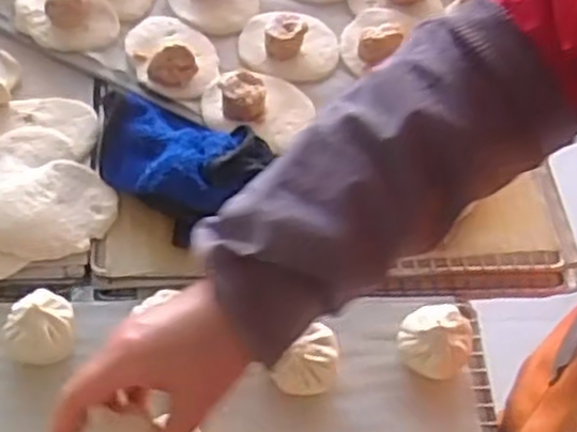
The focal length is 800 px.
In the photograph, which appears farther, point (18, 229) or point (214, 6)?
point (214, 6)

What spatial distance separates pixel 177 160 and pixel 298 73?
198 millimetres

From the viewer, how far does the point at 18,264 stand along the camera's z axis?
0.626 metres

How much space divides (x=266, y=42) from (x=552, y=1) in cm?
39.7

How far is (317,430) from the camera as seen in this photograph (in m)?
0.589

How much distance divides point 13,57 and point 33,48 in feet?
0.069

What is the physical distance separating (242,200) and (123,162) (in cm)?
25.4

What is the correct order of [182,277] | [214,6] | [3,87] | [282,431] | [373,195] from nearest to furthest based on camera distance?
[373,195], [282,431], [182,277], [3,87], [214,6]

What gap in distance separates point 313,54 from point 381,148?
0.384 meters

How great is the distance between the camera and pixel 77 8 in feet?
2.469

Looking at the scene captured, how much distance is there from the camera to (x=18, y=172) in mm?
663

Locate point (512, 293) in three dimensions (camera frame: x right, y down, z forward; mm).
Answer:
(192, 67, 695)

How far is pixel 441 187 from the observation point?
16.77 inches

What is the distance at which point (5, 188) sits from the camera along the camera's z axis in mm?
643

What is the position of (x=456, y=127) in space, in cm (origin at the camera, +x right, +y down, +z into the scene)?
(8.7, -4.6, 41.7)

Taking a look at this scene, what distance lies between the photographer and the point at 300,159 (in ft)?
1.429

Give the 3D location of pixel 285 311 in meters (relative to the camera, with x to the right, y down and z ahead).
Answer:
(-0.002, 0.051, 0.426)

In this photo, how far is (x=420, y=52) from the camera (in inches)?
17.23

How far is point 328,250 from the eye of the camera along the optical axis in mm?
417

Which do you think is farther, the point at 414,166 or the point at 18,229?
the point at 18,229

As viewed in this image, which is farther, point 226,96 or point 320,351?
point 226,96

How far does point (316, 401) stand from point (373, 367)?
5.4 centimetres

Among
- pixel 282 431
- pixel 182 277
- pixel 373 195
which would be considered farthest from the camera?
pixel 182 277
